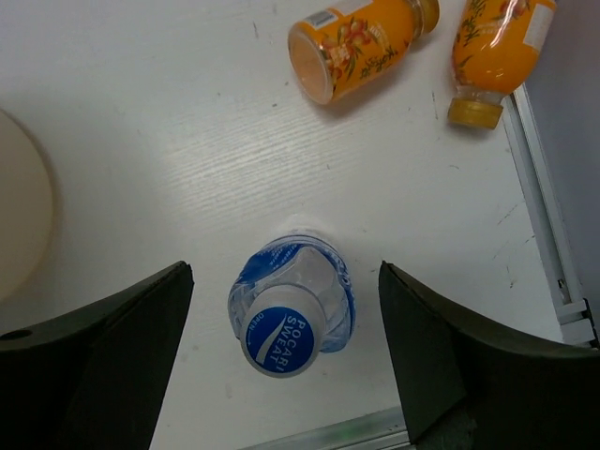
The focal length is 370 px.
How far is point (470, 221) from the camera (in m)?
0.330
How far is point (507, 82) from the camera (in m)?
0.276
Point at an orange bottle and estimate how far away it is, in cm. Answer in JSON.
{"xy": [501, 37], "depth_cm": 26.2}
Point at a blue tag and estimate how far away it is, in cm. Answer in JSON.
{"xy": [279, 339], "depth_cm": 12.9}
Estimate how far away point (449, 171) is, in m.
0.329
